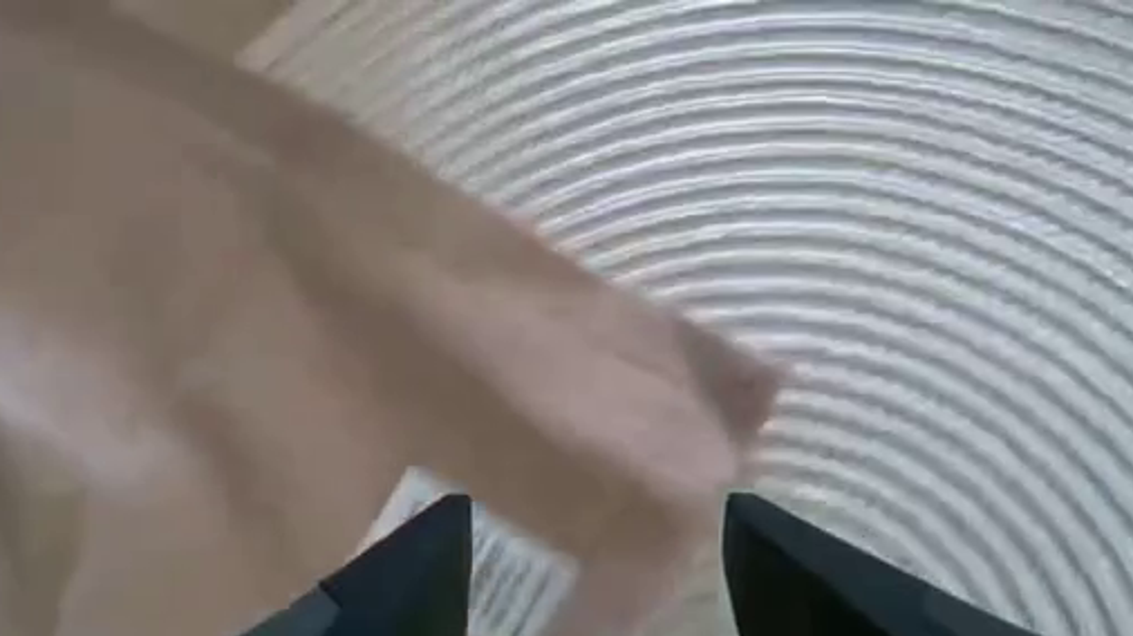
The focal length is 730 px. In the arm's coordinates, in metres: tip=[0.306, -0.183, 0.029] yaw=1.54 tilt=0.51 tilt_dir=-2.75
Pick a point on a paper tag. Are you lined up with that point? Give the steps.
Paper tag: pixel (522, 572)
Going straight down, the gripper lands at: (632, 515)
Gap right in the image ≈ -0.022 m
Gap up in the image ≈ -0.012 m
Image right, in the arm's axes = (cos(yaw), sin(yaw)) = (cos(1.54), sin(1.54)) = (0.031, 1.000)
Image up, in the arm's axes = (-sin(yaw), cos(yaw)) = (-1.000, 0.031)
Move = gap right × image right + gap up × image up = -0.022 × (0.031, 1.000) + (-0.012) × (-1.000, 0.031) = (0.011, -0.022) m
Target = tip + move = (0.306, -0.183) + (0.011, -0.022) = (0.317, -0.205) m
Length of the move = √(0.011² + (-0.022)²) = 0.025 m
Lined up (within 0.02 m)? 0.025 ≥ 0.02, so no
